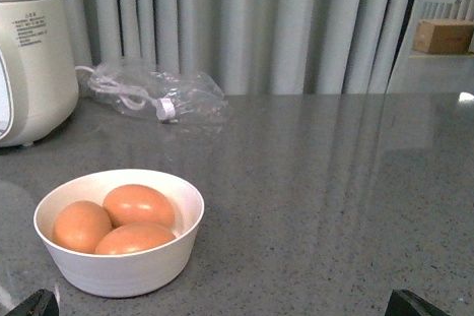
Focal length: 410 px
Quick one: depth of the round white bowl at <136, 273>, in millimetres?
It's 248 millimetres away.
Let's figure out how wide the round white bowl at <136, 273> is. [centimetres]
The round white bowl at <136, 273>: about 10.3 centimetres.
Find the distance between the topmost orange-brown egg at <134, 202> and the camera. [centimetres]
Maybe 30.2 centimetres.
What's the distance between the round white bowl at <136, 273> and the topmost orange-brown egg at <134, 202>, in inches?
They're about 2.8 inches apart.
